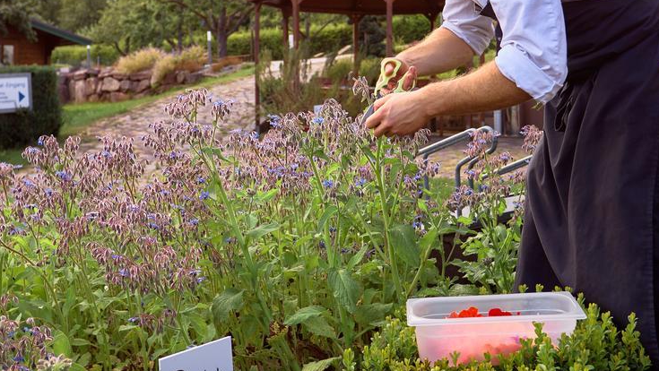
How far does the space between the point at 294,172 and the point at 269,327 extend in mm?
522

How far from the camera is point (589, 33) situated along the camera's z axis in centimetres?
232

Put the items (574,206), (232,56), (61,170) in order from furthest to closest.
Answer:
(232,56)
(61,170)
(574,206)

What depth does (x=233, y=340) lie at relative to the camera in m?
2.67

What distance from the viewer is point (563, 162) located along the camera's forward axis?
2.45m

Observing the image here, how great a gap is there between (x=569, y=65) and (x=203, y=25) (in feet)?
113

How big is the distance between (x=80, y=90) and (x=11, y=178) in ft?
92.5

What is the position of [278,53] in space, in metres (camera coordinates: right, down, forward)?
(-1.93, -4.99, 33.22)

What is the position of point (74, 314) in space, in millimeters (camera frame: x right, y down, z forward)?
(-796, 404, 2781)

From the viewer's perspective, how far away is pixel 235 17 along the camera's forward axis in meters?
36.1

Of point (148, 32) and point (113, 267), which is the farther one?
point (148, 32)

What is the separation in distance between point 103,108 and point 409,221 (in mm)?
21861

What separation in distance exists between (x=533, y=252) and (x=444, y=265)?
0.39m

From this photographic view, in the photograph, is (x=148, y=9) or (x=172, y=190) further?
(x=148, y=9)

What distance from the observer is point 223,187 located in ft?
9.42

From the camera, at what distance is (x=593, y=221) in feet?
7.57

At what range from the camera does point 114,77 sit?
28.2m

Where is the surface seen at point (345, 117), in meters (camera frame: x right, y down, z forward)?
(0.05, -0.22, 2.83)

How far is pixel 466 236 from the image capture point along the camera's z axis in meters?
3.81

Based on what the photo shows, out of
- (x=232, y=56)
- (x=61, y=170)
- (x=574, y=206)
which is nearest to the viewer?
(x=574, y=206)

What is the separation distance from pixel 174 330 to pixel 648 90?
1394mm

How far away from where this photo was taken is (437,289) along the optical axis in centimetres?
288

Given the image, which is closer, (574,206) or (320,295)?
(574,206)
